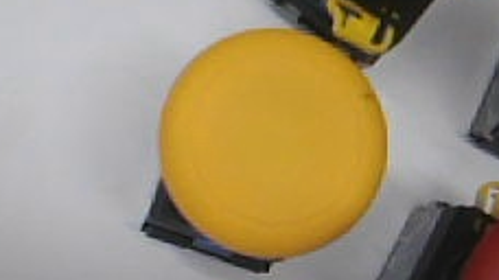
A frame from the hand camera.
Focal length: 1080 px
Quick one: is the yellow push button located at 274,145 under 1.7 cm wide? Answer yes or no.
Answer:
no
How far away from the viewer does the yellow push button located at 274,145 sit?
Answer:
roughly 17.6 cm
